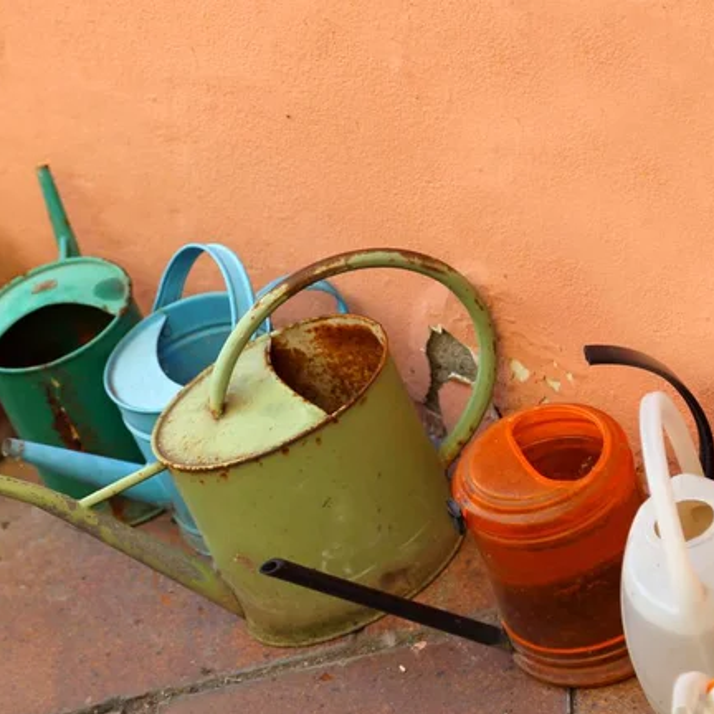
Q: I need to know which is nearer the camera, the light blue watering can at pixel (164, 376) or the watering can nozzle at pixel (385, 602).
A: watering can nozzle
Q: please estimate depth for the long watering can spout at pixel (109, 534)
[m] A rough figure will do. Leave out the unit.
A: 1.6
